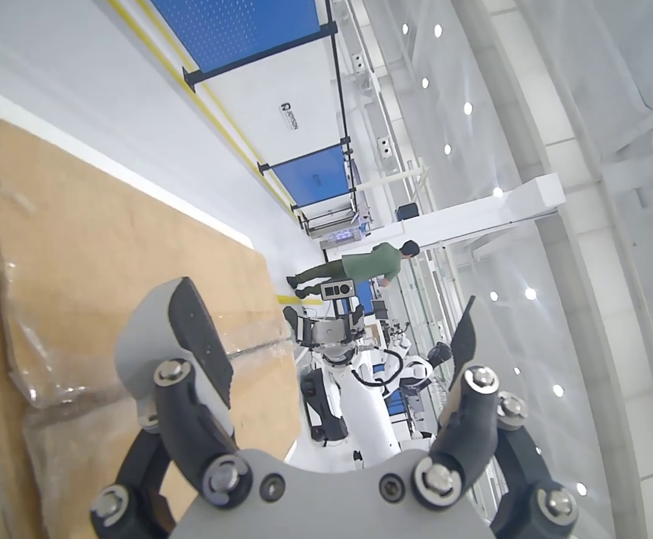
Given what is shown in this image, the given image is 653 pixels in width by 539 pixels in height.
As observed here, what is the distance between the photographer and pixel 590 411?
5.686 metres

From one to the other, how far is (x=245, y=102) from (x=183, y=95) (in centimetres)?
57.2

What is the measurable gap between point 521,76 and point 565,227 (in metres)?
3.620

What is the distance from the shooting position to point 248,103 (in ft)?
8.274

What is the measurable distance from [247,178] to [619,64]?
7.004 metres

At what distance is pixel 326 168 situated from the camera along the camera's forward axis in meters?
3.863

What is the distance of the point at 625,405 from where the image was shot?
201.87 inches

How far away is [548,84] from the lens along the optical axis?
20.250 feet

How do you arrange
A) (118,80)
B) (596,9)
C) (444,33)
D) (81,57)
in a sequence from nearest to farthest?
1. (81,57)
2. (118,80)
3. (596,9)
4. (444,33)

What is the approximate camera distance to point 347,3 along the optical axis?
696.1 cm

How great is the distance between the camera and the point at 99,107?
125.4 cm

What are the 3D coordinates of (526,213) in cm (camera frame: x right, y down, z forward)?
(462.6, -129.2, 644.6)

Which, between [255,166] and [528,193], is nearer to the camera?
[255,166]

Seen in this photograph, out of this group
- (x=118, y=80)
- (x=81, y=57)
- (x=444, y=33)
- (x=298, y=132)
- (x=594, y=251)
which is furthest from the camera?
(x=444, y=33)

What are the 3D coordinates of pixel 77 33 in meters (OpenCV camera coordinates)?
(-1.079, -1.024, 1.197)

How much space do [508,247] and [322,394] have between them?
779.9cm

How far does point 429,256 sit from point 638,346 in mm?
5432

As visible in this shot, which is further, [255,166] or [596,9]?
[596,9]

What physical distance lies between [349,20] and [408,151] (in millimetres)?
3579

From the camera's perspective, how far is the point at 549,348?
22.442 feet

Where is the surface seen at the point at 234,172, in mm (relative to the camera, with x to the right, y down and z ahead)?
(-872, -925, 2766)

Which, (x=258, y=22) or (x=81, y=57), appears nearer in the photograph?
(x=81, y=57)

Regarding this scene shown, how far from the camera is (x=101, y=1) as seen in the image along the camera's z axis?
4.523 feet
